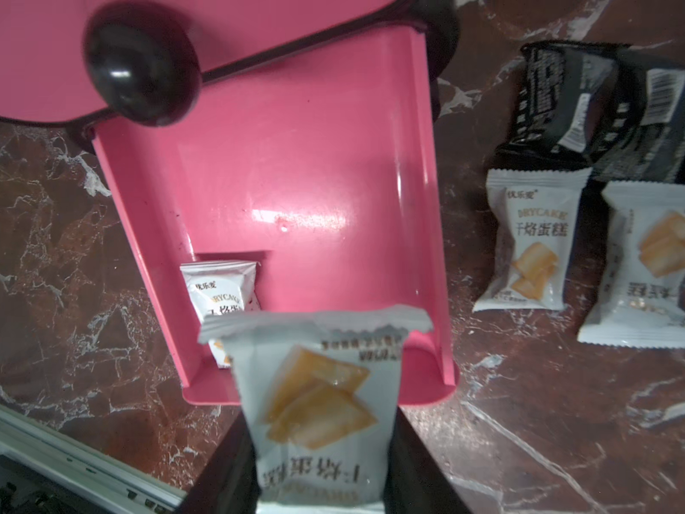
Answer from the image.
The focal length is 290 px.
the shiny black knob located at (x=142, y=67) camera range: 73 millimetres
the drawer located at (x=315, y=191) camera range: 169 millimetres
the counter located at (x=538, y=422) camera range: 201 millimetres
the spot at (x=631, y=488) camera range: 192 millimetres
